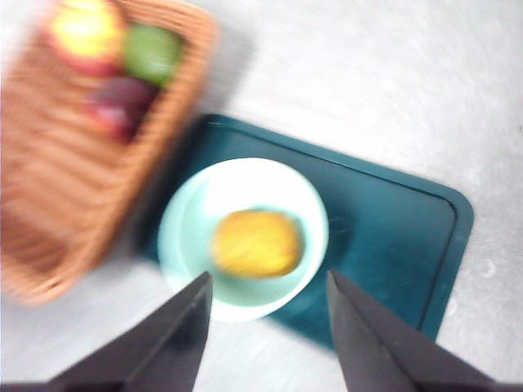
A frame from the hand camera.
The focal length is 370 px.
1. I need to know whether the yellowish fruit is less than 20 cm from the hand's fingertips.
no
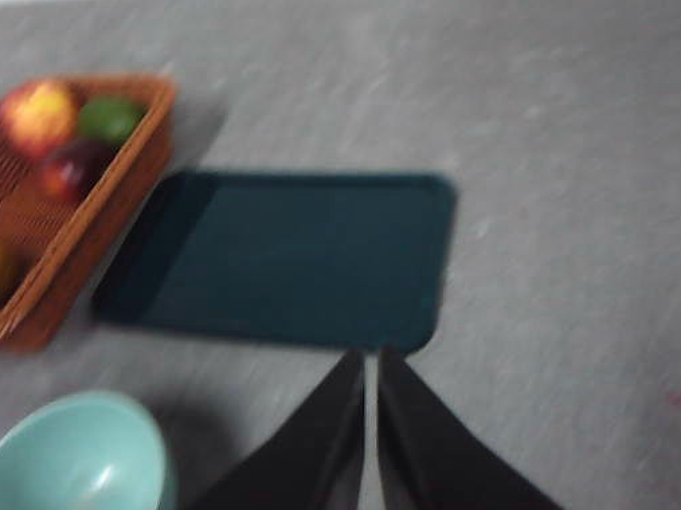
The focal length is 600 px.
2. I need to know whether the dark tray seen at <284, 257> is less than 50 cm from the hand's fingertips.
yes
